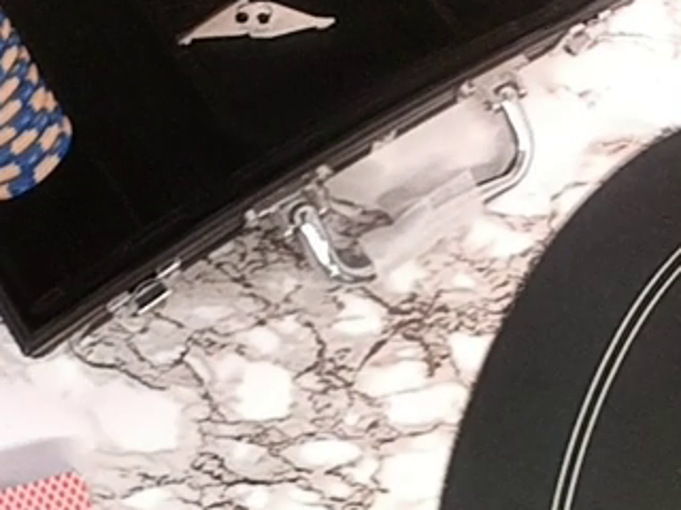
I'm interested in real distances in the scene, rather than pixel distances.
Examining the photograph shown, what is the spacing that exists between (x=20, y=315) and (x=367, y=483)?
5.21 inches

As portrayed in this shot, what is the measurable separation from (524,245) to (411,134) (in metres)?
0.06

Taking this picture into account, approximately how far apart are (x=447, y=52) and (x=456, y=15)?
0.070 feet

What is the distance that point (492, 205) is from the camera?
284 millimetres

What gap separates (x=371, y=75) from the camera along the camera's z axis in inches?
10.63

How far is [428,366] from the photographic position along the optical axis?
0.859 feet

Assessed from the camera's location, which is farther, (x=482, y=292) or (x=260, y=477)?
(x=482, y=292)

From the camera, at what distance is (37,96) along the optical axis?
0.23 meters

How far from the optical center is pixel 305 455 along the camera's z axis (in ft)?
0.81

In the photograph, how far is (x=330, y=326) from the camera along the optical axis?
0.26 metres

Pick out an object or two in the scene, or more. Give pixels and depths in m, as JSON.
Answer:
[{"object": "black case", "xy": [260, 134], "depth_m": 0.261}, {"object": "marble tabletop", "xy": [281, 428], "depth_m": 0.247}]

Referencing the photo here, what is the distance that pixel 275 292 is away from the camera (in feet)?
0.85

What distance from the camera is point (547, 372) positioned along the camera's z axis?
0.27 meters

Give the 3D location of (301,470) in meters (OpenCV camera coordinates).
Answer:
(-0.014, 0.076, 0.244)

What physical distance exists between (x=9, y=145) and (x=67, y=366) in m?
0.08

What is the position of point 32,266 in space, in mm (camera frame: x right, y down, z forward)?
(-99, 2, 218)

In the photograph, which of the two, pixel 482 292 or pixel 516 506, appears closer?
pixel 516 506

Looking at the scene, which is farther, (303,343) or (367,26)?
(367,26)
